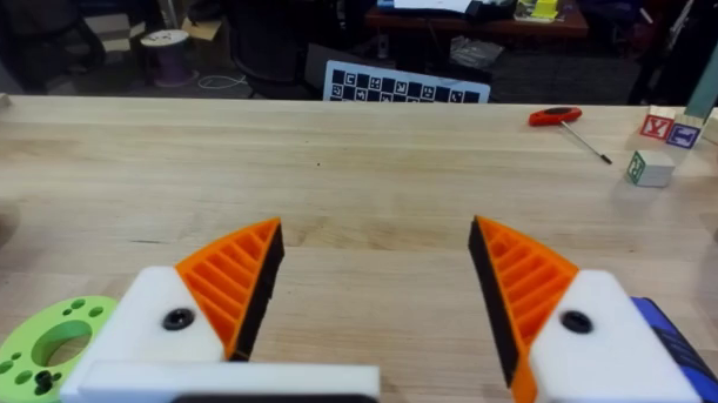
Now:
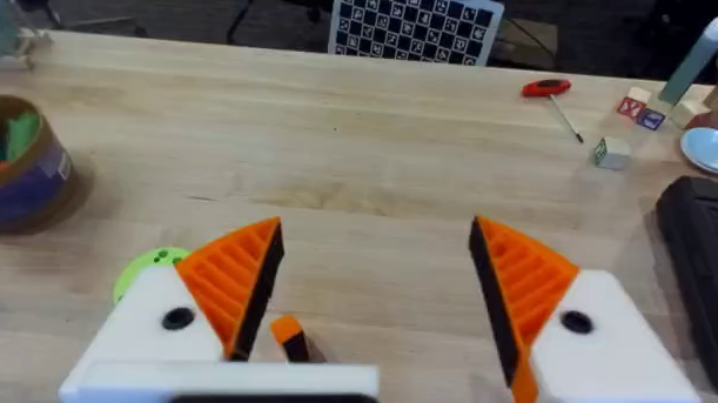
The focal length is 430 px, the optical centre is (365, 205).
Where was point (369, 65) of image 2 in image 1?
[357, 107]
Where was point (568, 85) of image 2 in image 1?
[579, 112]
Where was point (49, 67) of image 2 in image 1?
[2, 124]
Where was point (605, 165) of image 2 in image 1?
[646, 182]
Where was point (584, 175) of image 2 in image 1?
[623, 195]
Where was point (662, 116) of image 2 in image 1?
[696, 131]
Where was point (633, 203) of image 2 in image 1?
[694, 221]
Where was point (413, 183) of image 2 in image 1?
[414, 213]
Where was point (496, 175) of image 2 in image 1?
[516, 200]
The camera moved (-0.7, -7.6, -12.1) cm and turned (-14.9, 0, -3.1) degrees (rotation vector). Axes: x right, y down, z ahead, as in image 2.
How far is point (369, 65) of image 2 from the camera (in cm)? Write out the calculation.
Same point in image 1: (357, 107)
Lens distortion: small
With the camera's turn undone = (357, 107) rotated by (14.9, 0, 3.1) degrees = (365, -21)
Disparity in y = -21 - 65 = -86 px
Pixels from centre = -21 - 205 = -226 px
Depth = (focal length × move down - pixels from centre × move ahead) / disparity = (430 × (-7.6) - (-226) × (-12.1)) / (-86) = (-3268 - 2734.6) / (-86) = -6002.6 / (-86) = 69.8 cm
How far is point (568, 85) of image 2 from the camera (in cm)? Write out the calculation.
Same point in image 1: (579, 112)
Lens distortion: small
With the camera's turn undone = (579, 112) rotated by (14.9, 0, 3.1) degrees = (607, -2)
Disparity in y = -2 - 85 = -87 px
Pixels from centre = -2 - 205 = -207 px
Depth = (focal length × move down - pixels from centre × move ahead) / disparity = (430 × (-7.6) - (-207) × (-12.1)) / (-87) = (-3268 - 2504.7) / (-87) = -5772.7 / (-87) = 66.4 cm
